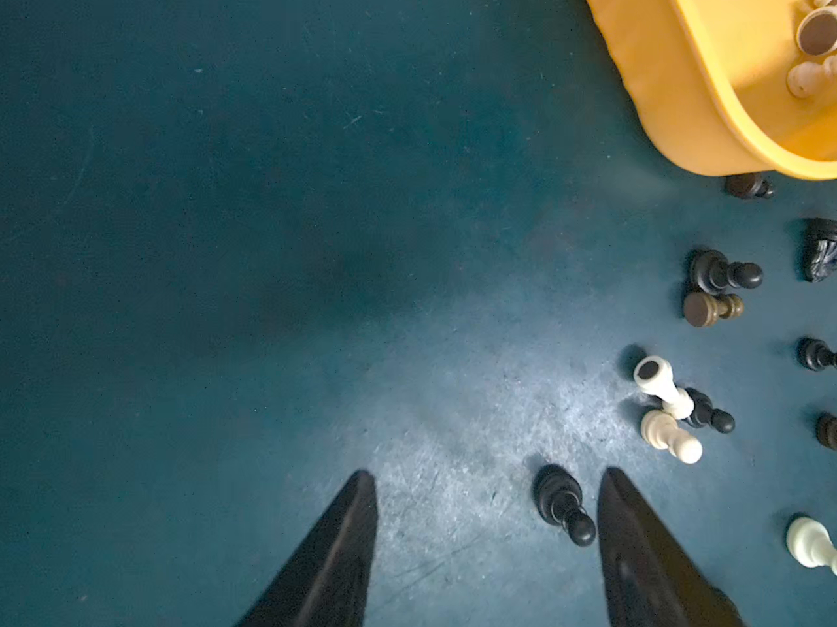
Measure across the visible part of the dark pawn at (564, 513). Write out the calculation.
Real span ≈ 3.4 cm
Edge pixels: (545, 465), (578, 545)
Span in the image = √((578 − 545)² + (545 − 465)²) = 87 px
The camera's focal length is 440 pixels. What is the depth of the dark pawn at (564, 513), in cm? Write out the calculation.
Distance = focal length × real span / span in the image = 440 × 3.4 / 87 = 17.2 cm
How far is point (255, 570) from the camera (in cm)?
17.0
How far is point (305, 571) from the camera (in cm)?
6.7
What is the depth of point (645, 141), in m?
0.212
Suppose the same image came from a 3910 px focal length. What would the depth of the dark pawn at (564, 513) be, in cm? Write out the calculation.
Distance = focal length × real span / span in the image = 3910 × 3.4 / 87 = 152.8 cm
